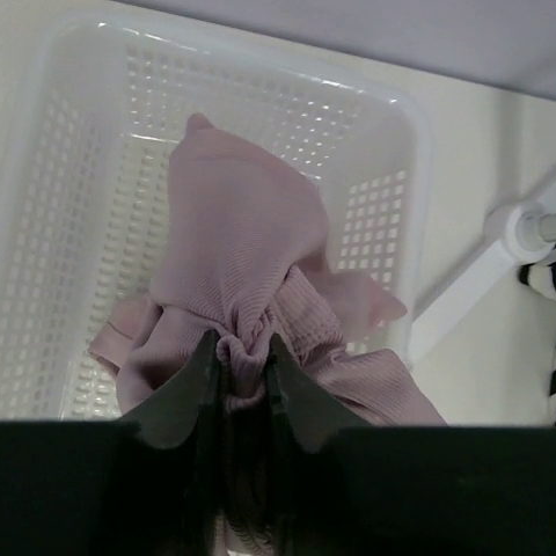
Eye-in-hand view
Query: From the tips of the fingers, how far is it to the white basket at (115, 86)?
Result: 25.5cm
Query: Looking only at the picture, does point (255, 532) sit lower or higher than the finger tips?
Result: lower
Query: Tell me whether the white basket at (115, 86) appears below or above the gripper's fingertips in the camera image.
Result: above
